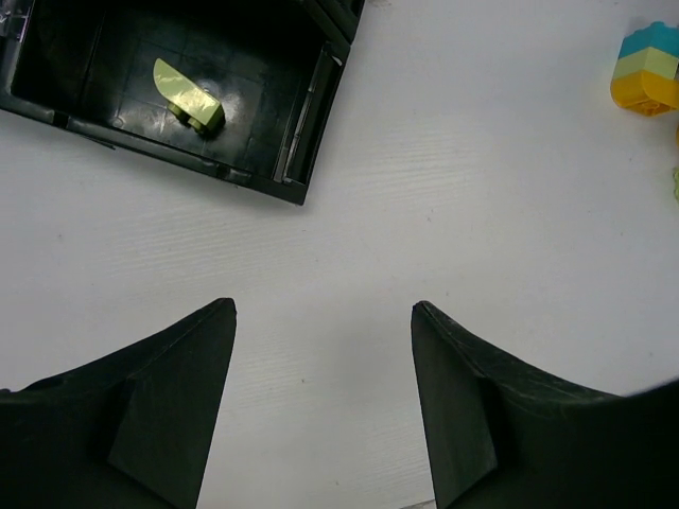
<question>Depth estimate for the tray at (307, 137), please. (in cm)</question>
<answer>~28.5 centimetres</answer>
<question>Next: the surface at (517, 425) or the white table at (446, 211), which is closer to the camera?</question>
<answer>the surface at (517, 425)</answer>
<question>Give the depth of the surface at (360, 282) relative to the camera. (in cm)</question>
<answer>~34.5 centimetres</answer>
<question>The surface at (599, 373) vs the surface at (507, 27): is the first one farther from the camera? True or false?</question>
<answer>true</answer>
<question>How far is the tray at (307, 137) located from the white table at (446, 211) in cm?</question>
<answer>~13.8 centimetres</answer>
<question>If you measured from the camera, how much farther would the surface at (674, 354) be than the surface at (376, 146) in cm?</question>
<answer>~8.2 centimetres</answer>
